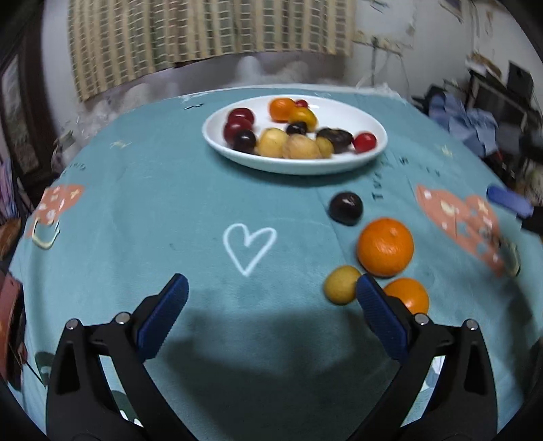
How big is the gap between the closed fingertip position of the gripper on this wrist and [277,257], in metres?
0.028

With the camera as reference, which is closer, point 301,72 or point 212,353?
point 212,353

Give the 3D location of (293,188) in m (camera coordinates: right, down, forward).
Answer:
(0.022, -0.027, 0.211)

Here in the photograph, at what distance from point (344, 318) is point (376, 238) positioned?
5.8cm

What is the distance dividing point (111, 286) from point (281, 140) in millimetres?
221

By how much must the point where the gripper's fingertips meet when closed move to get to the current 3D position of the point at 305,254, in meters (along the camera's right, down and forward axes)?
(0.027, -0.004, 0.028)

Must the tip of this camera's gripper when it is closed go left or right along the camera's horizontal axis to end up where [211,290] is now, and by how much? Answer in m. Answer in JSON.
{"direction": "left", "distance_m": 0.043}

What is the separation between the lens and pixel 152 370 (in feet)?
0.304

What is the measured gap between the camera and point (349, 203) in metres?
0.170

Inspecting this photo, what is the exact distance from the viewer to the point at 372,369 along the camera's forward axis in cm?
9.2

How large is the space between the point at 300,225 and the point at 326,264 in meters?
0.044

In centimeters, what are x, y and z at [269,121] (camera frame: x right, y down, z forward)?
(-0.2, -15.5, 32.2)

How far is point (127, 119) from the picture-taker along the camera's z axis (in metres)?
0.411

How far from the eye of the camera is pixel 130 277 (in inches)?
5.49

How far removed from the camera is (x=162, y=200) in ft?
0.661

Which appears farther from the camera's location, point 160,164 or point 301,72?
point 301,72

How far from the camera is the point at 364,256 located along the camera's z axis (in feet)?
0.442

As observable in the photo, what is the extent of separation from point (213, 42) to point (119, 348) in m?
0.984

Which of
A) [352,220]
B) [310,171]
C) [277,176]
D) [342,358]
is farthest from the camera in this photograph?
[277,176]

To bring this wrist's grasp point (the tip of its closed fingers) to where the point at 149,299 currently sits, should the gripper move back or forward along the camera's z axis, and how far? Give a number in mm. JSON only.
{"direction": "back", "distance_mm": 53}

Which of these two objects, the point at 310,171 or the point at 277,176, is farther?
the point at 277,176

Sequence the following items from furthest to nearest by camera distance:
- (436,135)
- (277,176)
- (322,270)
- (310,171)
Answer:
(436,135) → (277,176) → (310,171) → (322,270)

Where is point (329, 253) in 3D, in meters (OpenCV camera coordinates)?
(0.045, 0.030, 0.158)

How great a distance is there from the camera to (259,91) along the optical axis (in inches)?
18.39

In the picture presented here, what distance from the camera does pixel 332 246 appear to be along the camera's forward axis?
16.3cm

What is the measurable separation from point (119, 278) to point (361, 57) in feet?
4.234

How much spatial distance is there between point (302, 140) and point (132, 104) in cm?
116.8
